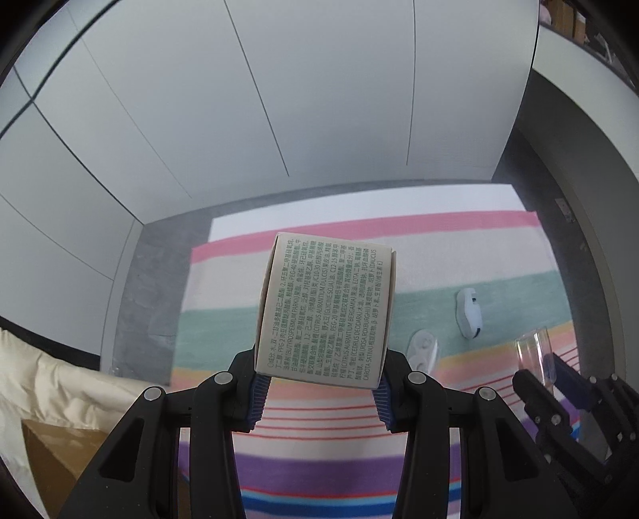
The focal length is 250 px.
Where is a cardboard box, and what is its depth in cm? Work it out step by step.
Pixel: (324, 312)
Endpoints: (315, 383), (334, 238)
Size in the image = sqrt((334 - 315)**2 + (383 - 238)**2) = 146 px
Real size ~ 5.2 cm
Depth = focal length * real size / size in the image = 250 * 5.2 / 146 = 8.9 cm
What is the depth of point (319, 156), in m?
0.833
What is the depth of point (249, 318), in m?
0.305
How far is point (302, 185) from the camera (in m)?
0.972
